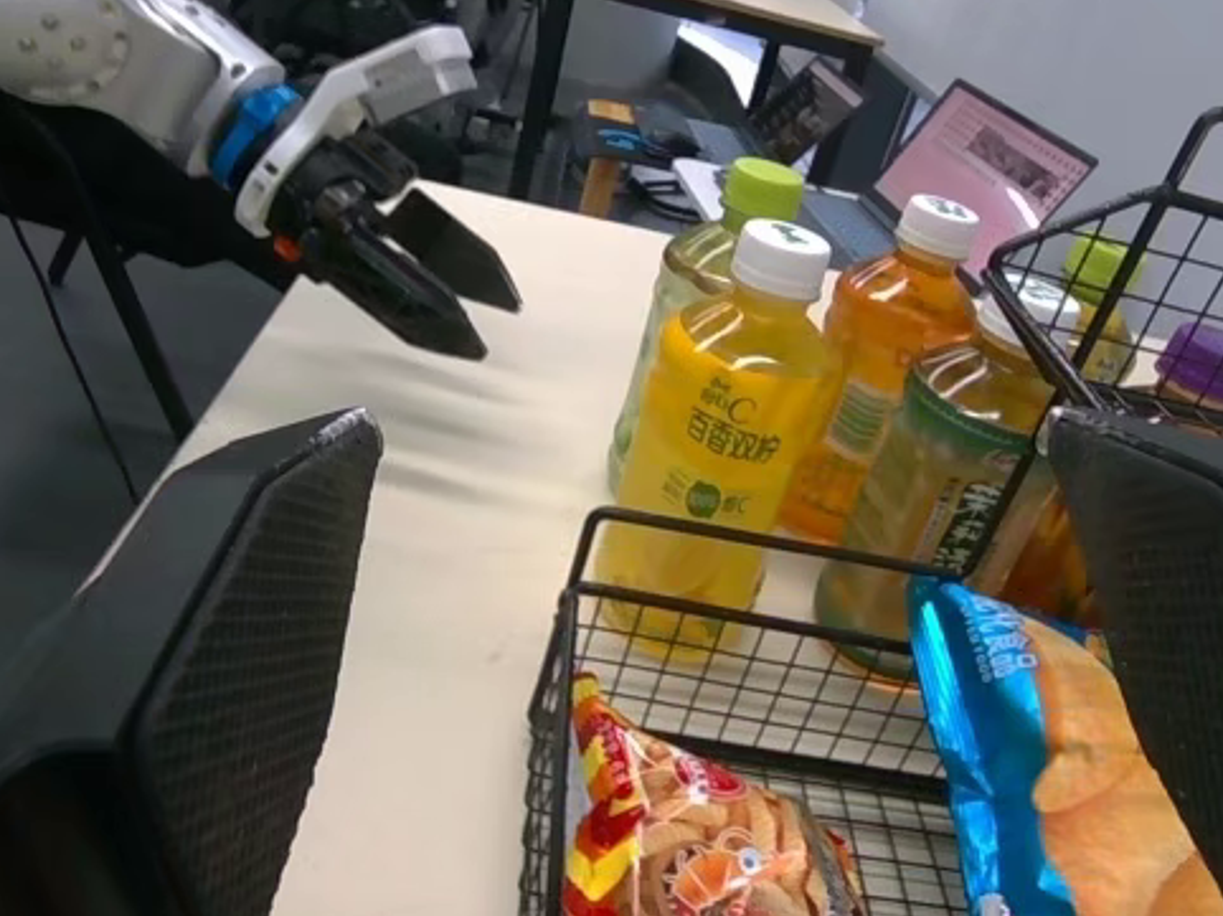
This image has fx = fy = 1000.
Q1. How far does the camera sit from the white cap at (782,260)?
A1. The distance between the lens and the white cap at (782,260) is 32.3 cm.

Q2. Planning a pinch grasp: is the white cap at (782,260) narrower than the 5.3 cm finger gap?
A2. yes

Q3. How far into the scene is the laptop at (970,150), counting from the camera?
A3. In this image, the depth of the laptop at (970,150) is roughly 135.7 cm.

